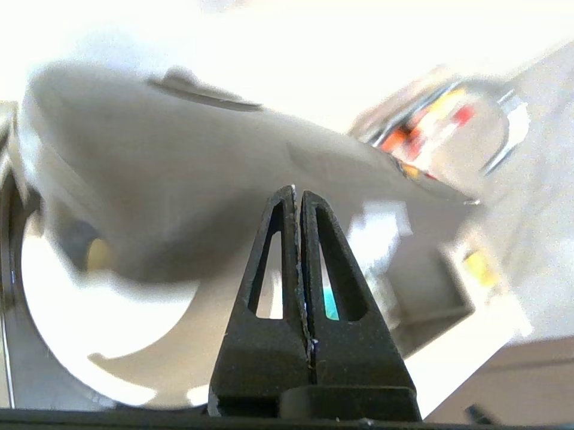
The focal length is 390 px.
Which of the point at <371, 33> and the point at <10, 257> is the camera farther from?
The point at <371, 33>

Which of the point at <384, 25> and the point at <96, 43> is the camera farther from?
The point at <384, 25>

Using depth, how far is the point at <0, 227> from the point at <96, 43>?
About 8.8 inches

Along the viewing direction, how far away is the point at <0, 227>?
About 12.7 inches

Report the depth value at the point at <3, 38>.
About 14.0 inches

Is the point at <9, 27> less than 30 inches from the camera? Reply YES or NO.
YES

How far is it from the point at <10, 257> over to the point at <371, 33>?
About 21.9 inches

